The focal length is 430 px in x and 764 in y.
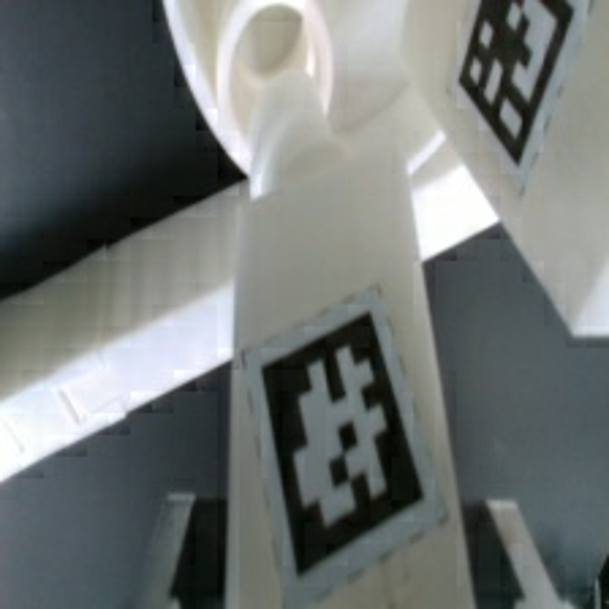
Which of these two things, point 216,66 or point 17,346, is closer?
point 216,66

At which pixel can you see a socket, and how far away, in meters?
(267, 47), 0.139 meters

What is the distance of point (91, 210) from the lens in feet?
0.508

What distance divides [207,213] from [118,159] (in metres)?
0.032

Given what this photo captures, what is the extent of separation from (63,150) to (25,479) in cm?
10.8

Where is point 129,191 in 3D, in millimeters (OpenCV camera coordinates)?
(-65, -22, 155)

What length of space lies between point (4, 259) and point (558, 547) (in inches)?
16.76

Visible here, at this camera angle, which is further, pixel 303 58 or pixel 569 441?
pixel 569 441

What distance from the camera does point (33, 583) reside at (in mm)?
234

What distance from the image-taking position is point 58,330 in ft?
0.488

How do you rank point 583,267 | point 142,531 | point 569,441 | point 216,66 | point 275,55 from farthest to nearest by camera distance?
point 569,441
point 142,531
point 275,55
point 216,66
point 583,267

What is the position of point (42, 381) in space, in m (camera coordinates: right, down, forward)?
(-0.088, 0.015, 0.142)

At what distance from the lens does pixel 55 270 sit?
0.161m

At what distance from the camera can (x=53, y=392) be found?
143mm

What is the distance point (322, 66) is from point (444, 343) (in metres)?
0.140

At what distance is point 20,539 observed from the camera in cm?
21.8

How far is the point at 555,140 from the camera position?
84mm

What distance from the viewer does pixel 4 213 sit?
0.148 m
